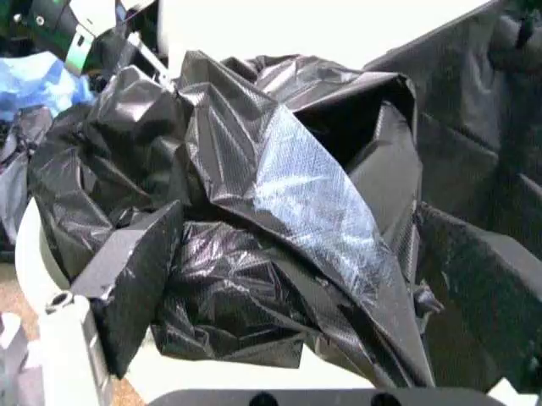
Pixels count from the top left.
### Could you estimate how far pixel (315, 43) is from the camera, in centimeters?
48.7 centimeters

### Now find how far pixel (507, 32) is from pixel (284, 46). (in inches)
13.5 inches

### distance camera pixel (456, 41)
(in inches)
12.6 inches

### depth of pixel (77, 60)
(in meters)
0.238 meters

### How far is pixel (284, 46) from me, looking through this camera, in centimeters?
53.4 centimeters

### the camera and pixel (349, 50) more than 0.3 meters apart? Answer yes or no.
yes

